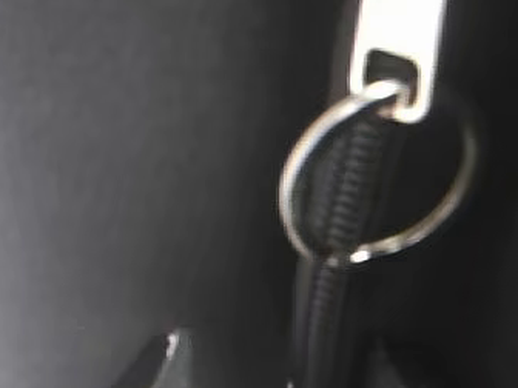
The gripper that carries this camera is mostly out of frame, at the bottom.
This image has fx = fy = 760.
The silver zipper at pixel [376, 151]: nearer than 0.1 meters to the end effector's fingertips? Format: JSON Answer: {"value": true}
